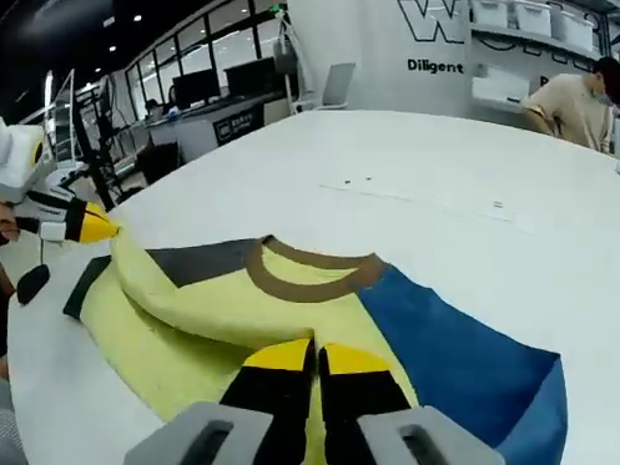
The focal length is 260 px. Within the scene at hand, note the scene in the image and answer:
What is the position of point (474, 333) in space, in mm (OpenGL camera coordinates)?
(125, -78, -162)

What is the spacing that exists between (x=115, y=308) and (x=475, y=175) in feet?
1.757

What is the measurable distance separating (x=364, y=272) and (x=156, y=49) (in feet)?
19.518

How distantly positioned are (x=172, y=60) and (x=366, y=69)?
3891 millimetres

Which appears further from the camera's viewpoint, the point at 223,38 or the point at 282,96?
the point at 223,38

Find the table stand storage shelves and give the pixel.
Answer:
[544, 29]

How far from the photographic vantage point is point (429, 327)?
17.6 centimetres

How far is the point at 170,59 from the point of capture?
370.0cm

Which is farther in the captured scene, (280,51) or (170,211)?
(280,51)

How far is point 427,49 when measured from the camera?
5.789 ft

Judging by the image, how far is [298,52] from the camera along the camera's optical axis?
2014mm

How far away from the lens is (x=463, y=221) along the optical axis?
11.07 inches

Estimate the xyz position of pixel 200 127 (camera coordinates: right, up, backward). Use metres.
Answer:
(-0.912, 0.862, -1.925)

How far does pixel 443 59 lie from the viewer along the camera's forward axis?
1746 mm

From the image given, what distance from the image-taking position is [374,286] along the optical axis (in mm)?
219

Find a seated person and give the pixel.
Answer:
[575,102]

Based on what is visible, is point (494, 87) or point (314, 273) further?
point (494, 87)

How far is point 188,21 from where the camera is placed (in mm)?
2974

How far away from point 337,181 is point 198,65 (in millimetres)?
4600
